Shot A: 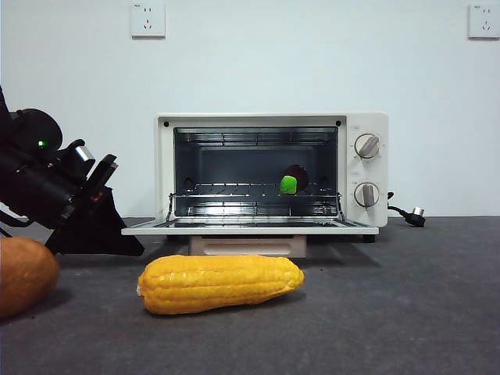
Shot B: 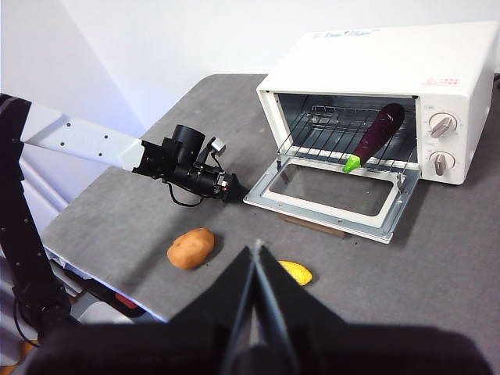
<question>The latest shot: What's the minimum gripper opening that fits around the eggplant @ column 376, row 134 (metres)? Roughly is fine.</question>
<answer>0.04 metres</answer>
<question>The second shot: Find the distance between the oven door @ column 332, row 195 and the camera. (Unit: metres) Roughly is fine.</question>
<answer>0.70 metres</answer>
